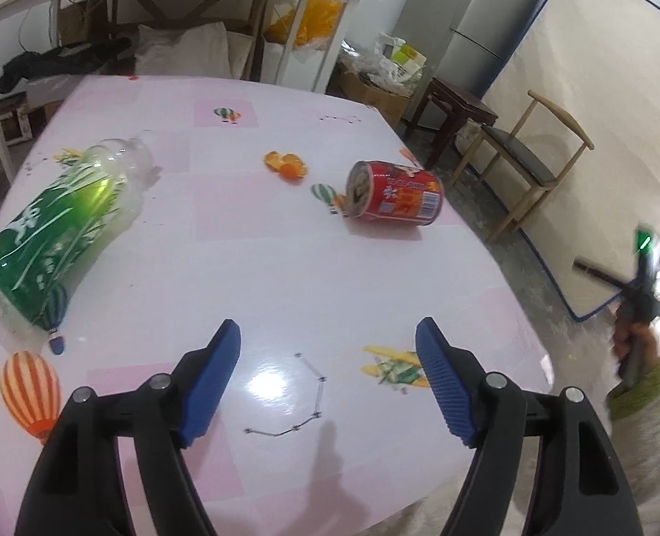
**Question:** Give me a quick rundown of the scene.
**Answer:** A pale table with pink patches and printed hot-air balloons fills most of the view, with a green-labelled bottle, a red can and a small orange item on it. Two gripper fingers with blue pads reach in from the bottom. Behind it are a wooden chair, a dark stool and some clutter, and a hand holds a dark device at the right edge.

**Question:** Find the depth of the glossy tabletop at (280, 280). Report lengths in m. Just the number.
**Answer:** 0.24

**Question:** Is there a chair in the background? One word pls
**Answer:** Yes

**Question:** Is the separation between the surface at (261, 249) and the camera under 0.12 m? Write 1 for yes and 0 for no.
**Answer:** 0

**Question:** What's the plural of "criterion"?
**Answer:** Criteria

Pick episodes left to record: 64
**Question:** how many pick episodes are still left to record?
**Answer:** 64 episodes

**Question:** Find the distance between the surface at (373, 392) and the camera. Report lengths in m. Just the number.
**Answer:** 0.20

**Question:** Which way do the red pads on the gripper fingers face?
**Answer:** The pads are blue, and they face inward.

**Question:** Distance from camera to the surface at (548, 200): does it exceed 2 m? Write 1 for yes and 0 for no.
**Answer:** 0

